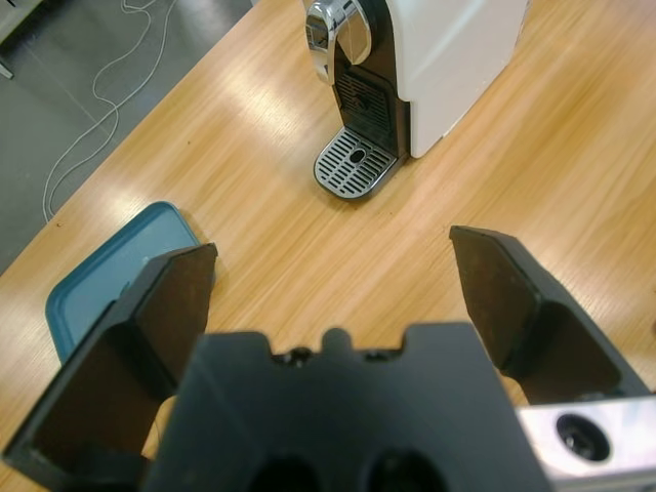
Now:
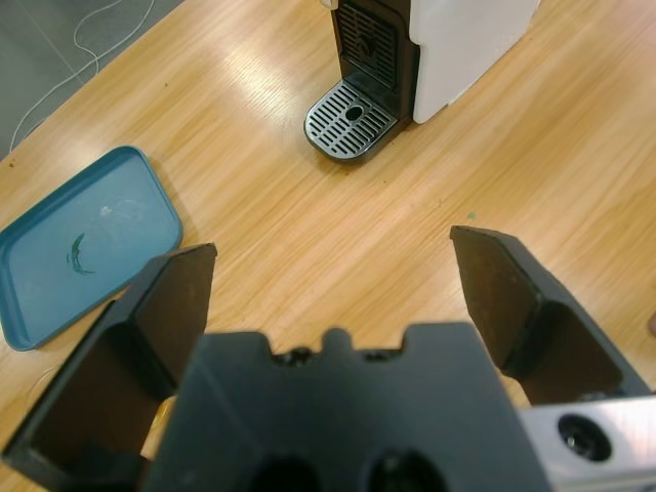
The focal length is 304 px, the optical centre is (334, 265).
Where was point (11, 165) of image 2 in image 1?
[58, 225]
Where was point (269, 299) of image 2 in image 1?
[296, 329]
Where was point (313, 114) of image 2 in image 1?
[320, 160]
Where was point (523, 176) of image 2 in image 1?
[519, 197]
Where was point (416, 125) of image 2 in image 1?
[415, 159]
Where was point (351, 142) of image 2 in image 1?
[356, 183]
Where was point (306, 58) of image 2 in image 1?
[311, 107]
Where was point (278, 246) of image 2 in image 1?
[300, 280]
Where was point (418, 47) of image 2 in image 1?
[408, 103]
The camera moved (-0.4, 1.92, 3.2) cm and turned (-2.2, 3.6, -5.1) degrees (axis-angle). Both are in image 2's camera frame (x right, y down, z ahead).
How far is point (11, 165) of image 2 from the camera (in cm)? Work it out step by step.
Same point in image 1: (58, 225)
Lens distortion: too large to triangulate
Estimated depth ≈ 41.4 cm
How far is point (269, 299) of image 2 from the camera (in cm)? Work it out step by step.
Same point in image 1: (296, 329)
Lens distortion: small
Without the rotation = (296, 329) rotated by (2.2, -3.6, 5.1) degrees = (272, 313)
Parallax in y = 313 - 299 = 14 px
Pixels from centre = 313 - 265 = 48 px
Depth = (focal length × move down - pixels from centre × move ahead) / parallax = (304 × 1.92 - 48 × 3.2) / 14 = (583.68 - 153.6) / 14 = 430.08 / 14 = 30.7 cm
